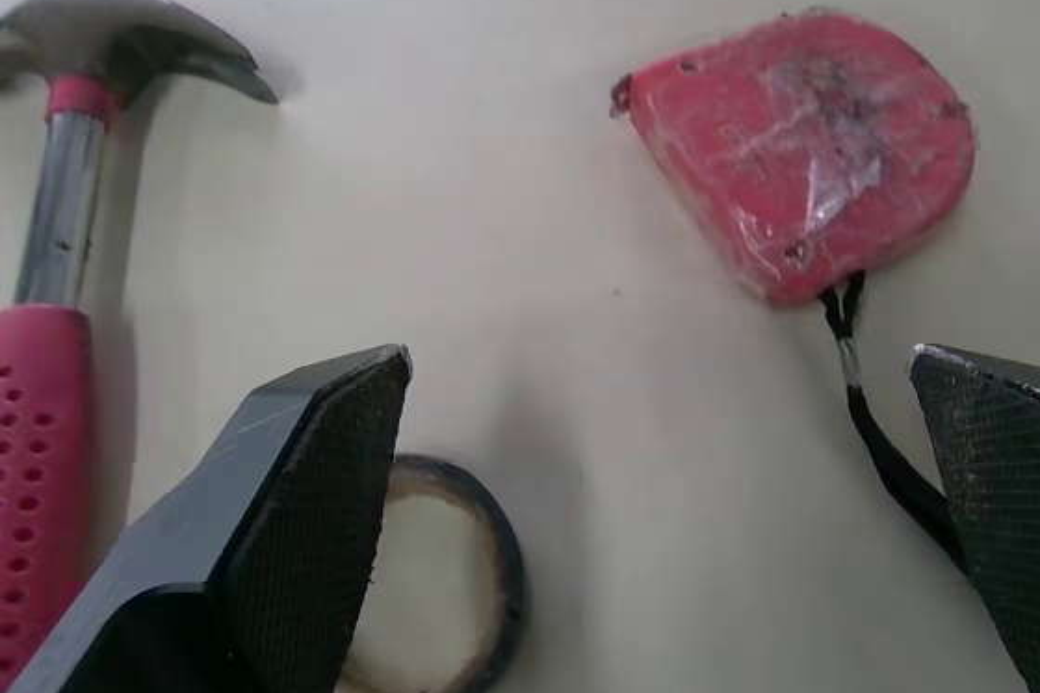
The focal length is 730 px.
the red-handled hammer to the red tape measure dist - 13.9 cm.
the red tape measure width, estimated - 5.8 cm.
sensor-to-red-handled hammer distance - 12.9 cm.
